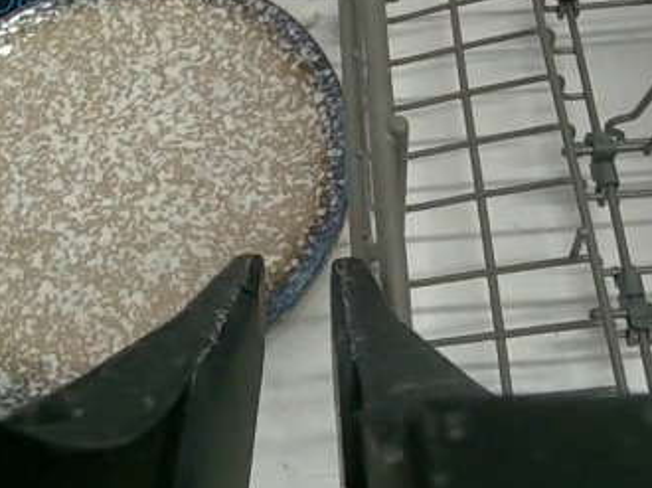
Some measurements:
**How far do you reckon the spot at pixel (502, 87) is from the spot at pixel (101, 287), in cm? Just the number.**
24.6

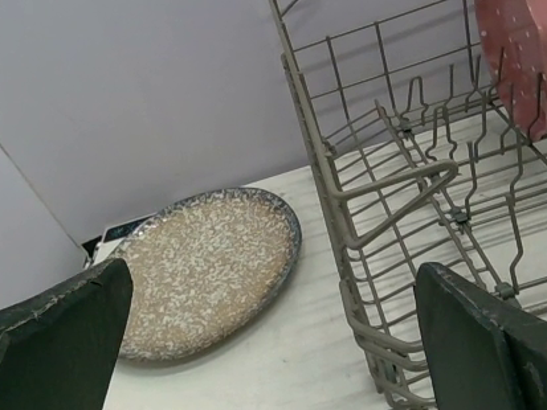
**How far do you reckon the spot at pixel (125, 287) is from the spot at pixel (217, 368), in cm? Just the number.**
38.1

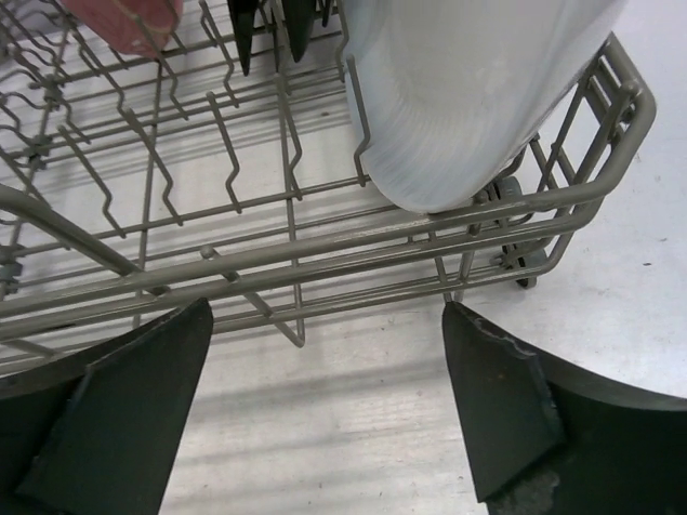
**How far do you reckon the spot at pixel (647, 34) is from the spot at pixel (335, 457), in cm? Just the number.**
41.3

